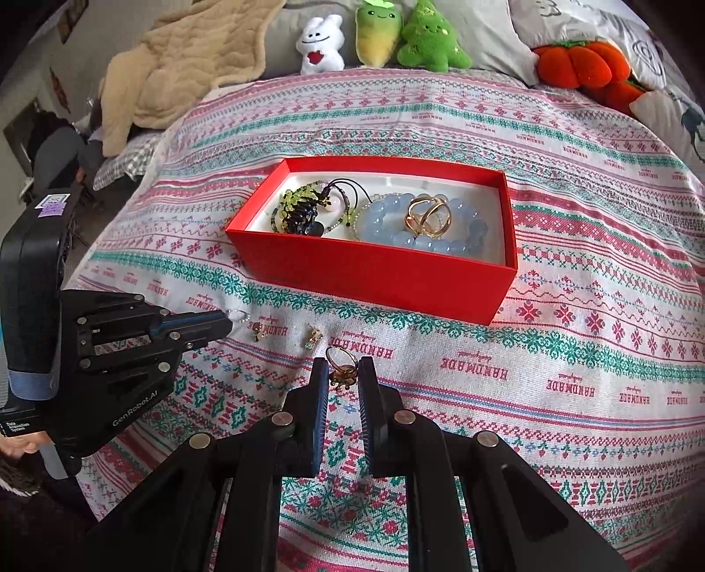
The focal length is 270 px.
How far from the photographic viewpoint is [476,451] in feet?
0.20

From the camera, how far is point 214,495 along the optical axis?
0.05 metres

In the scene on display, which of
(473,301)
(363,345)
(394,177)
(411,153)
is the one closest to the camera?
(473,301)

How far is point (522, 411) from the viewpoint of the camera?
0.401 feet

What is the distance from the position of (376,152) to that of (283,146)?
118 millimetres

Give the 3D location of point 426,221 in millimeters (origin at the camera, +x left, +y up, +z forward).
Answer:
(-51, 47, 157)

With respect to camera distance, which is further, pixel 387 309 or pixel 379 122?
pixel 379 122

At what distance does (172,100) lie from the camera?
23.58 inches

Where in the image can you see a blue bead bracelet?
[388, 224]

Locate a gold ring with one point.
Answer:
[429, 217]

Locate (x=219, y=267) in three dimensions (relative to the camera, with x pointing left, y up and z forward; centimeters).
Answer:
(10.7, 2.5, 21.2)

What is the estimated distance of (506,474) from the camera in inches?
2.06

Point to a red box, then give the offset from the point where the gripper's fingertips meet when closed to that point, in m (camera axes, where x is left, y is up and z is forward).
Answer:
[375, 276], offset (-0.017, 0.048, 0.027)

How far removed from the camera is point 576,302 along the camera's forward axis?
5.60 inches

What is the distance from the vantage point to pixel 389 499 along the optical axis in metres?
0.11

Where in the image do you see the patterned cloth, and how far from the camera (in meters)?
(573, 352), 0.128 meters

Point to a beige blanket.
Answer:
(185, 57)

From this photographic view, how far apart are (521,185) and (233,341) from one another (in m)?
0.29

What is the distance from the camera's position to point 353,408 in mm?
150

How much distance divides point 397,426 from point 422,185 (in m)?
0.17

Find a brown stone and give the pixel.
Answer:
(343, 367)

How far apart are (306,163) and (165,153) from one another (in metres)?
0.63

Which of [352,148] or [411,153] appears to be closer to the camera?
[411,153]
